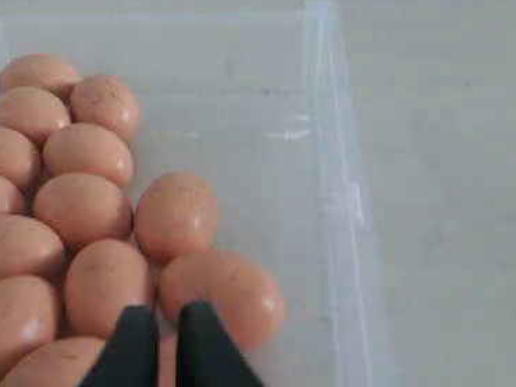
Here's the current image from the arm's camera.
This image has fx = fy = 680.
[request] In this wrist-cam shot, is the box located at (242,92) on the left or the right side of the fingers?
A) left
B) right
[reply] B)
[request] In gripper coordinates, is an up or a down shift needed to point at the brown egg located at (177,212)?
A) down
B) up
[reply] A)
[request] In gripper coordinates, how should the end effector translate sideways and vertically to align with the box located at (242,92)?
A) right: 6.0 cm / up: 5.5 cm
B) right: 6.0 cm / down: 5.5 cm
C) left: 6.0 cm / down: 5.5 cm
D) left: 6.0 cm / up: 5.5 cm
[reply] B)
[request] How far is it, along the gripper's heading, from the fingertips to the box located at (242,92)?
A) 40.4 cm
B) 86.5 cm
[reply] A)
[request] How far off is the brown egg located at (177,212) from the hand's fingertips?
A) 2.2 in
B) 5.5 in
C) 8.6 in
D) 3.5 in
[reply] C)
